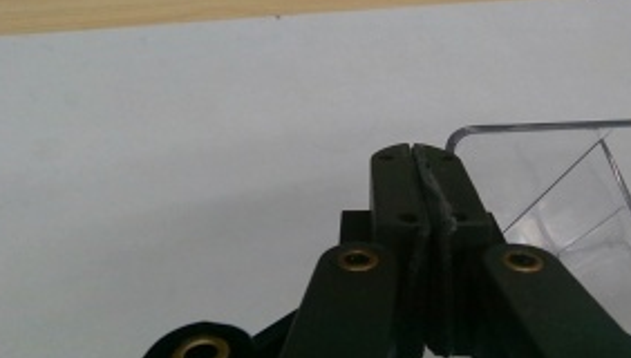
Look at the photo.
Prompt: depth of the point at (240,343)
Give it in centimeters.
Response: Approximately 6.4 centimeters

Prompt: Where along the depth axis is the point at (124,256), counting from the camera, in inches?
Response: Approximately 7.4 inches

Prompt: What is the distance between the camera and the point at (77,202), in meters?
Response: Approximately 0.198 meters

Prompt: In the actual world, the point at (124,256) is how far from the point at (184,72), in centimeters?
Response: Approximately 8.9 centimeters

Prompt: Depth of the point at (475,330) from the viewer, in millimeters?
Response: Approximately 79 millimeters

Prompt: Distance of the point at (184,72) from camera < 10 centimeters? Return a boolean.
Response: False

